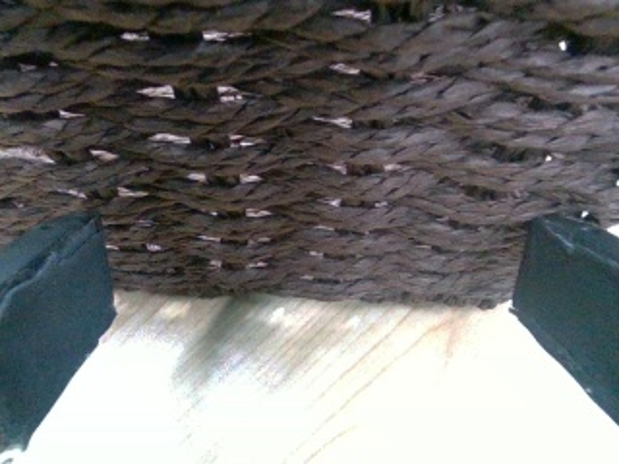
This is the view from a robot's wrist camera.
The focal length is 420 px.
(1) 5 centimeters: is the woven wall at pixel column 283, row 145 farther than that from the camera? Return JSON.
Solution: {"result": true}
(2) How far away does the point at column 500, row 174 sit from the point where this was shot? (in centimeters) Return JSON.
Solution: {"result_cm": 7.8}
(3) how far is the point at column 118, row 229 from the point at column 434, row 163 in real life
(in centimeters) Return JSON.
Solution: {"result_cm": 6.6}
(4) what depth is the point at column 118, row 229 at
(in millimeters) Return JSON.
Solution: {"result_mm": 90}
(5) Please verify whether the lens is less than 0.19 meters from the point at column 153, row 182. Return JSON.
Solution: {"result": true}
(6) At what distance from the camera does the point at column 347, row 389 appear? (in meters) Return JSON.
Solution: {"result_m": 0.121}
